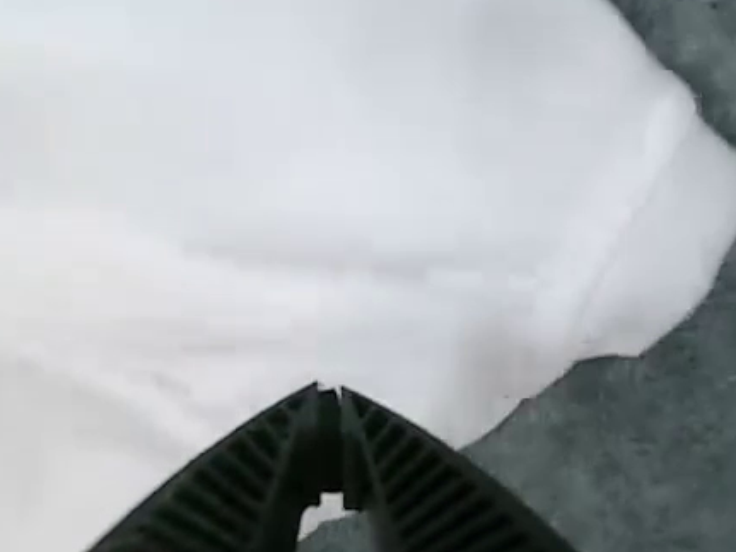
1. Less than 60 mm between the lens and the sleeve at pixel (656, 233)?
no
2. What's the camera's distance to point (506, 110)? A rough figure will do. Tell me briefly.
I'd estimate 147 mm.
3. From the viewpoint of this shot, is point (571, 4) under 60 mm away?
no
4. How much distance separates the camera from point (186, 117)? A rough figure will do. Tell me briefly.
The camera is 153 mm from point (186, 117).
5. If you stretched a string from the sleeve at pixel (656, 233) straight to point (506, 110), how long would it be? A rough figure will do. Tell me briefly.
Around 38 mm, point to point.
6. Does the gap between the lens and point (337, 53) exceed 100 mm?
yes
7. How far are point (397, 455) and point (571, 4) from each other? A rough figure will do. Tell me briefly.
They're about 86 mm apart.
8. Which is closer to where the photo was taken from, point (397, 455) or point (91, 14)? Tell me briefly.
It's point (397, 455).
